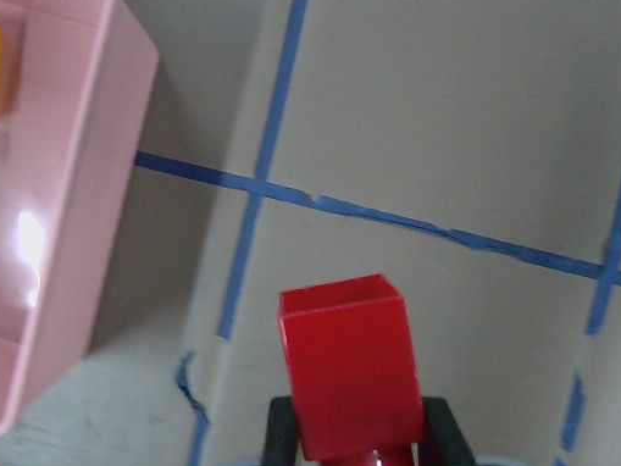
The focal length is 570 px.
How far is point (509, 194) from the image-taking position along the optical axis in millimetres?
371

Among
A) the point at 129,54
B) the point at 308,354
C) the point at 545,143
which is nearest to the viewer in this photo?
the point at 308,354

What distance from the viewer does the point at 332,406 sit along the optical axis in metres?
0.136

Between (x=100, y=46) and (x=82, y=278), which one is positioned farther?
(x=82, y=278)

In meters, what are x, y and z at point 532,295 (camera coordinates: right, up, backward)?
(0.146, -0.041, -0.373)

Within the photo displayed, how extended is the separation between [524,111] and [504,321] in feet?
0.454

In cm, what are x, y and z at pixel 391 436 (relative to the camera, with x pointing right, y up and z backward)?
(1.9, -4.9, -13.7)

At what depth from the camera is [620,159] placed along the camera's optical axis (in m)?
0.367

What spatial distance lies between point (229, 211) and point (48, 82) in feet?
0.493

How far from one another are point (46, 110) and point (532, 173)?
12.84 inches

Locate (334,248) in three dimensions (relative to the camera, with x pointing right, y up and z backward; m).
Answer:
(0.016, -0.010, -0.379)

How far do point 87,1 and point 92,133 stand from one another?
90 mm

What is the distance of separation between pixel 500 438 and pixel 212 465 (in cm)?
19.5

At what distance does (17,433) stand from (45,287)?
0.168 metres

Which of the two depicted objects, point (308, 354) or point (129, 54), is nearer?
point (308, 354)

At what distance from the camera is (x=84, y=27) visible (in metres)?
0.379

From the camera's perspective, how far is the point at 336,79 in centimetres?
37.4

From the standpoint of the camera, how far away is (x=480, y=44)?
36.8 centimetres

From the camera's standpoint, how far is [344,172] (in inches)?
14.81

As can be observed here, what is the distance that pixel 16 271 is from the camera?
0.389m

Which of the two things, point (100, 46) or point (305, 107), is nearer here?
point (100, 46)

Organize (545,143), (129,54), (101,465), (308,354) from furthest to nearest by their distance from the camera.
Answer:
1. (101,465)
2. (545,143)
3. (129,54)
4. (308,354)

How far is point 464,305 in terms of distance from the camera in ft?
1.232
